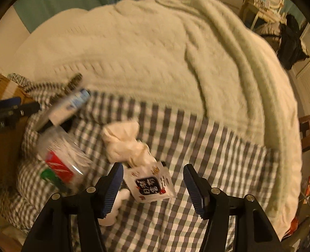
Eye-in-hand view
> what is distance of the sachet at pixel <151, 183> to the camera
Estimated at 0.157m.
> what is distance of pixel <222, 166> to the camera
Estimated at 0.170m.
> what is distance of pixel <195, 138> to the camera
Estimated at 0.179m.
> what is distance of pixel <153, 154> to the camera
Estimated at 0.177m.
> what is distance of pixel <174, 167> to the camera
Estimated at 0.173m.
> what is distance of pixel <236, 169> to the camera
Estimated at 0.169m.
